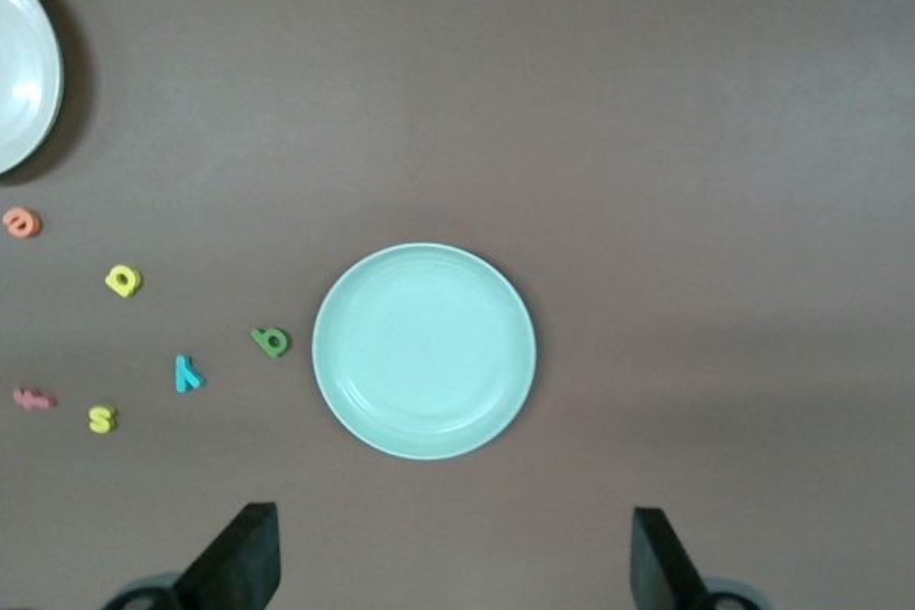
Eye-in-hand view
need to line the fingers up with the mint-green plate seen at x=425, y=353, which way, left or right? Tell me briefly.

My answer: left.

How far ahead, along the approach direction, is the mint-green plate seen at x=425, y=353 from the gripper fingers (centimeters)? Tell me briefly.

It's 39.3 cm.

